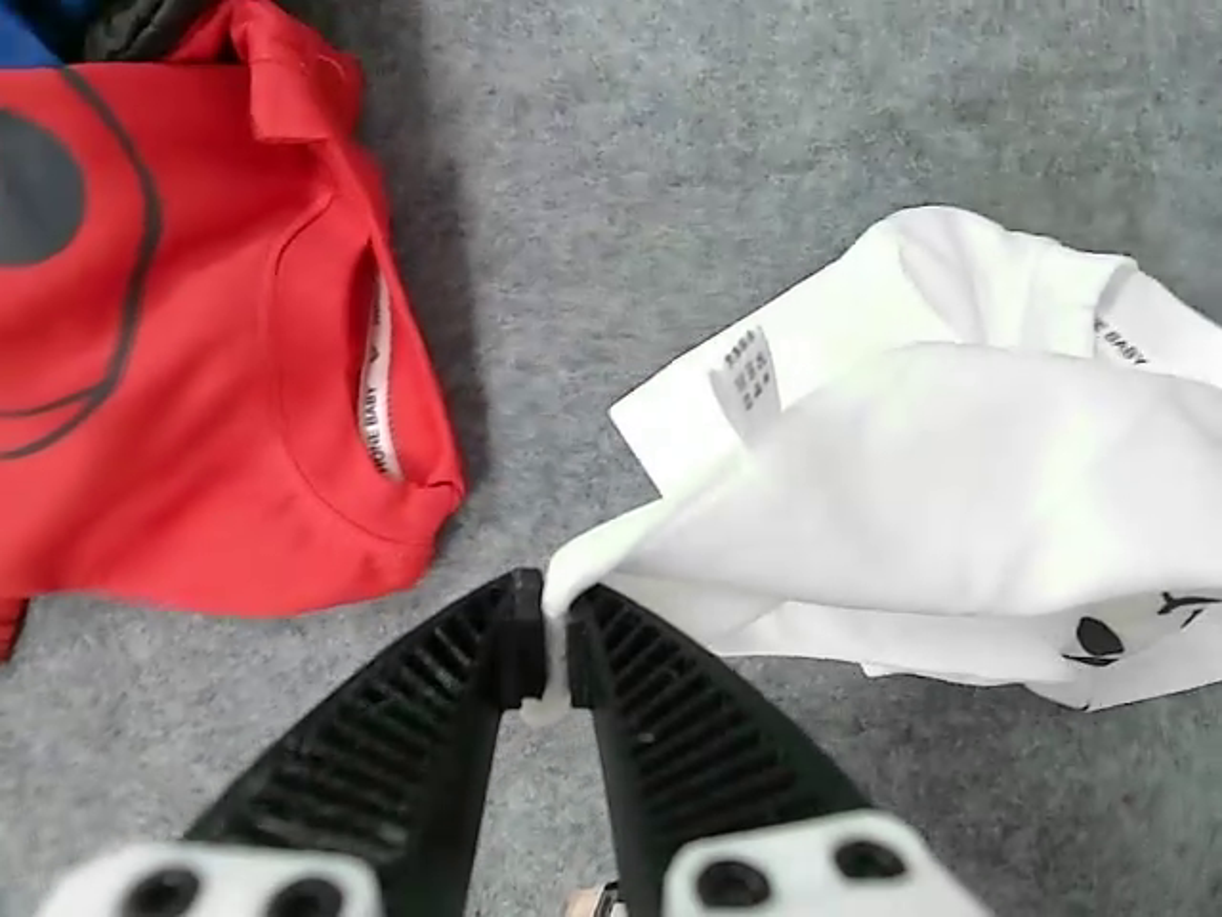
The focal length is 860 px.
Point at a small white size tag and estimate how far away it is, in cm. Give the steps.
Position in the image: (375, 377)
Edges: (370, 309), (382, 473)
Span in the image = √((382 − 370)² + (473 − 309)²) = 164 px
Physical span ≈ 5.0 cm
Distance from the camera = focal length × physical span / span in the image = 860 × 5.0 / 164 = 26.2 cm
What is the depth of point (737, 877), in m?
0.07
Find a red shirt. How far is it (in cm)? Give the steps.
Position in the image: (214, 449)
Edges: (156, 63), (238, 613)
Span in the image = √((238 − 156)² + (613 − 63)²) = 556 px
Physical span ≈ 15.2 cm
Distance from the camera = focal length × physical span / span in the image = 860 × 15.2 / 556 = 23.5 cm
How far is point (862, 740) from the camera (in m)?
0.27
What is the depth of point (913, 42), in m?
0.26
